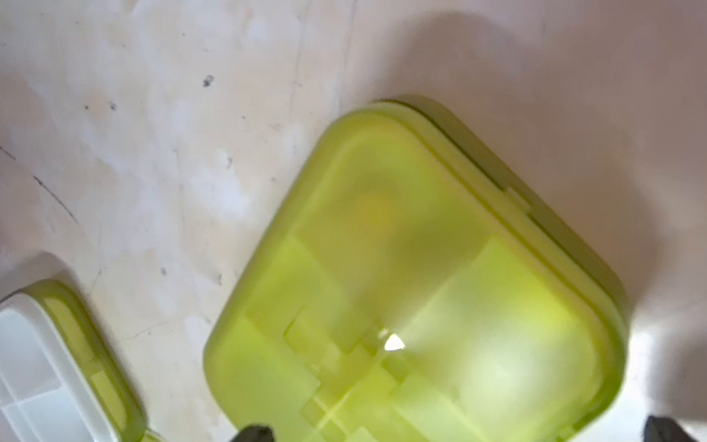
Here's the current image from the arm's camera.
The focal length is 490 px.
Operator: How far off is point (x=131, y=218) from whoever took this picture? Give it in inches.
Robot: 6.9 inches
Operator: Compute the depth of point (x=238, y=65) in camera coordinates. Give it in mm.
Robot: 128 millimetres
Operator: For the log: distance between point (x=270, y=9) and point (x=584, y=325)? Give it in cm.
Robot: 9.3 centimetres
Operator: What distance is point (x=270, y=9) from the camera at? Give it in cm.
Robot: 11.6 centimetres
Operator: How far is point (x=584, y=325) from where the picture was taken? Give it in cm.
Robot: 7.9 centimetres
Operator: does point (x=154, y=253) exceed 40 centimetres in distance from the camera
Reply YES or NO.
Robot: NO
